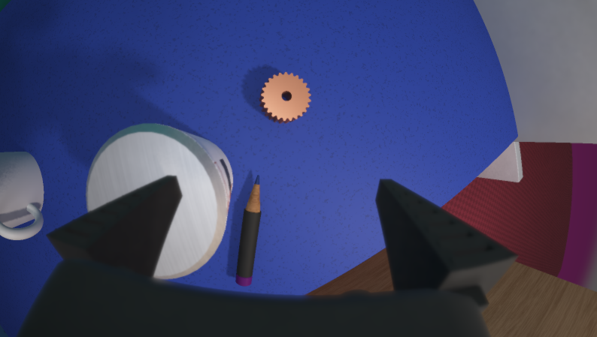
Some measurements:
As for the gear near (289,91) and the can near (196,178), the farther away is the gear.
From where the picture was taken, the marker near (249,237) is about 195 millimetres away.
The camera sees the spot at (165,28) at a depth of 175 millimetres.
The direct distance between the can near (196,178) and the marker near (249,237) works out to 116 millimetres.
